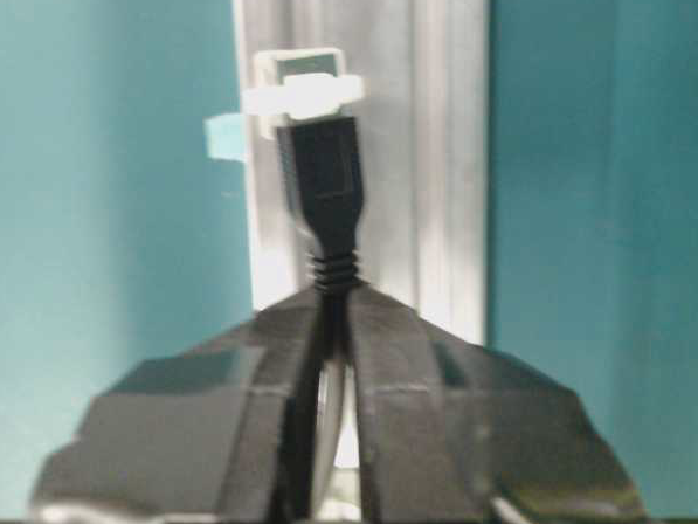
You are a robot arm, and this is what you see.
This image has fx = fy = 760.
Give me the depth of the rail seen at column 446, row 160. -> Roughly 0.188 m
